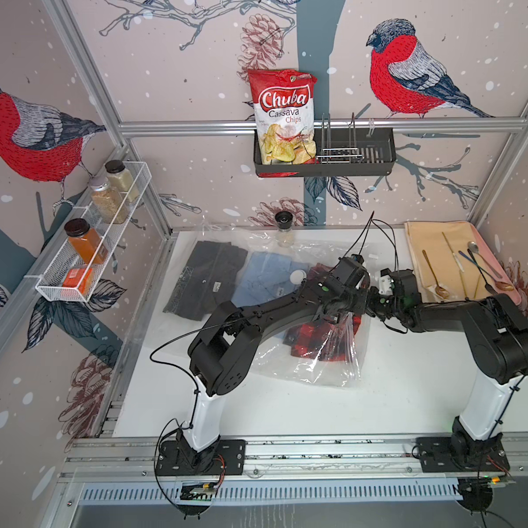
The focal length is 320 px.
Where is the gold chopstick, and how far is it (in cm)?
(461, 270), 109.7 cm
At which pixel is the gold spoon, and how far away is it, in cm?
(424, 257), 114.2 cm
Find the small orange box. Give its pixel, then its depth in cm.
(73, 278), 67.9 cm
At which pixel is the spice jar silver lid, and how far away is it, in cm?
(109, 207), 77.5 cm
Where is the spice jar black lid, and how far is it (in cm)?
(119, 178), 82.0 cm
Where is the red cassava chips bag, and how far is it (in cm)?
(284, 100), 83.1 cm
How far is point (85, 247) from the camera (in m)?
0.689
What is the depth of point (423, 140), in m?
1.034
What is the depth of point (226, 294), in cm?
100.0
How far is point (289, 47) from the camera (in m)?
0.833
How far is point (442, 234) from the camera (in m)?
1.205
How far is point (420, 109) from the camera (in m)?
0.961
